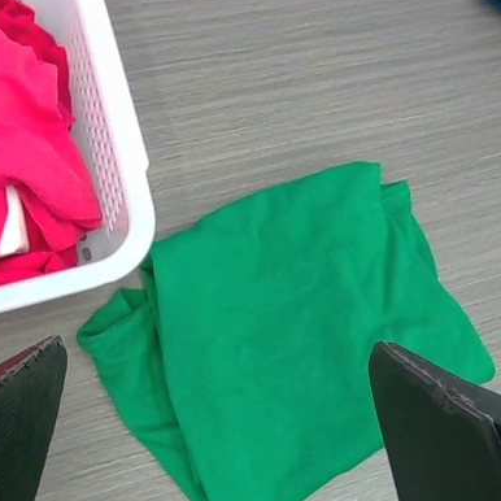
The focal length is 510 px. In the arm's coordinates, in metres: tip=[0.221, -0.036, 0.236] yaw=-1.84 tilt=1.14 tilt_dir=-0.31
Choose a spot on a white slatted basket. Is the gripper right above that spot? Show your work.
White slatted basket: pixel (66, 0)
Where the gripper would land: (195, 391)
Gap right in the picture ≈ -0.094 m
Gap up in the picture ≈ 0.253 m
Picture right, in the arm's axes = (cos(yaw), sin(yaw)) = (cos(-1.84), sin(-1.84)) = (-0.266, -0.964)
Picture up, in the arm's axes = (-sin(yaw), cos(yaw)) = (0.964, -0.266)
Move = gap right * picture right + gap up * picture up = -0.094 * (-0.266, -0.964) + 0.253 * (0.964, -0.266) = (0.269, 0.023) m
Goal = tip + move = (0.221, -0.036) + (0.269, 0.023) = (0.490, -0.013) m
Length of the move = sqrt(0.269^2 + 0.023^2) = 0.270 m
Lined up (within 0.02 m)? 0.270 >= 0.02, so no
